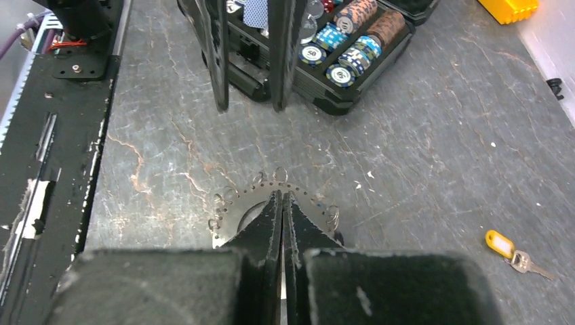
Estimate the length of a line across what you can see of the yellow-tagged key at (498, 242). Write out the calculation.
Physical size ≈ 4.0 cm
Edges: (486, 234), (513, 252)
Size in pixels = √((513 - 486)² + (252 - 234)²) = 32 px
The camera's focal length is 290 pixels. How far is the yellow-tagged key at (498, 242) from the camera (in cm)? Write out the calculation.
Depth = focal length · physical size / size in pixels = 290 · 4.0 / 32 = 36.2 cm
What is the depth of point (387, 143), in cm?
41.8
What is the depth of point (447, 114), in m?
0.45
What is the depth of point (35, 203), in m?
0.34
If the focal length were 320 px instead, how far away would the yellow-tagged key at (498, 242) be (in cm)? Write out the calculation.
Depth = focal length · physical size / size in pixels = 320 · 4.0 / 32 = 40.0 cm
